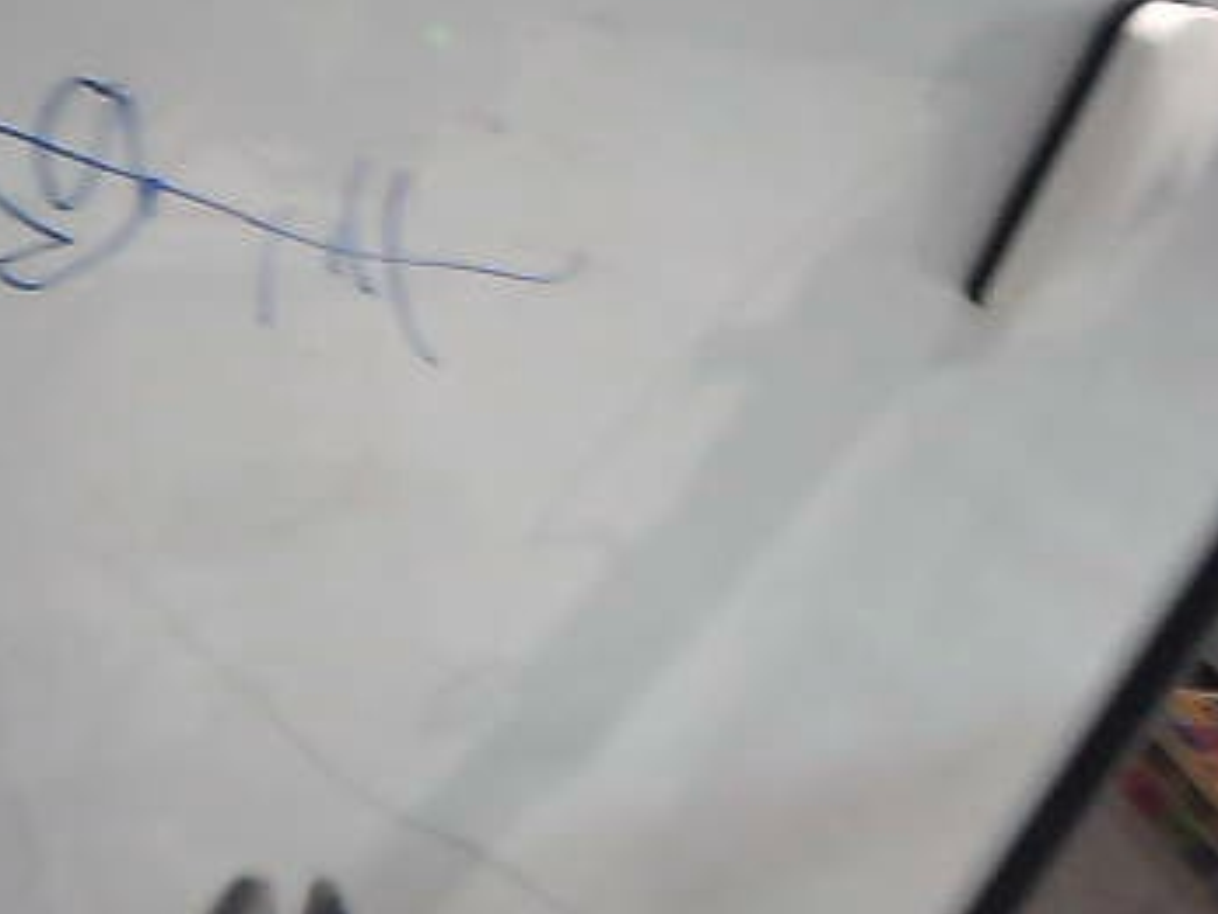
Prompt: When the writing and the eraser are slid together sideways, which edge of the eraser makes contact, left or right?
Response: left

Prompt: Moving sideways at a steady speed, the eraser would exit the picture slowest by heading which way, left or right?
Response: left

Prompt: Which edge of the photo, right or left, is the writing nearer to?
Response: left

